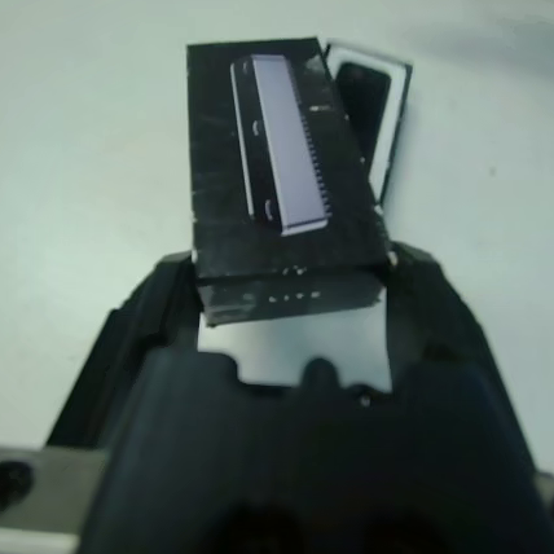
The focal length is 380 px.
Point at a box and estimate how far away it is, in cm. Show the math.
Location: (290, 233)
Endpoints: (192, 186), (366, 167)
Span in pixels = √((366 − 192)² + (186 − 167)²) = 175 px
Real span ≈ 5.2 cm
Distance = focal length × real span ÷ span in pixels = 380 × 5.2 ÷ 175 = 11.3 cm
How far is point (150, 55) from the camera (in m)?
0.227
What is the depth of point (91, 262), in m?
0.172
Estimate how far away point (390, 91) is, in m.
0.206
